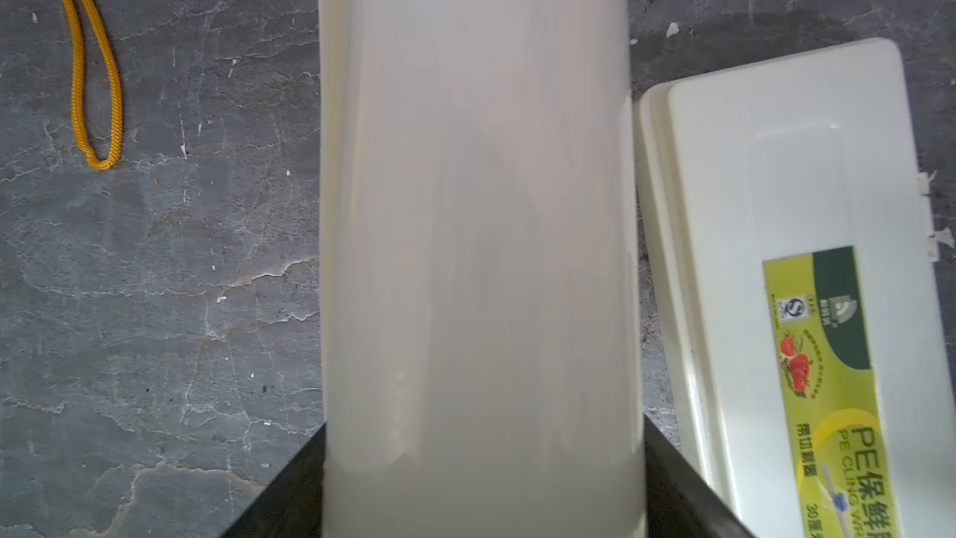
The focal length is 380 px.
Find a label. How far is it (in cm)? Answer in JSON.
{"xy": [814, 290], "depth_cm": 12.6}
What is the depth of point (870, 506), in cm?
12.7
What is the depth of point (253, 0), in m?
0.174
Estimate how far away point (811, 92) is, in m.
0.124
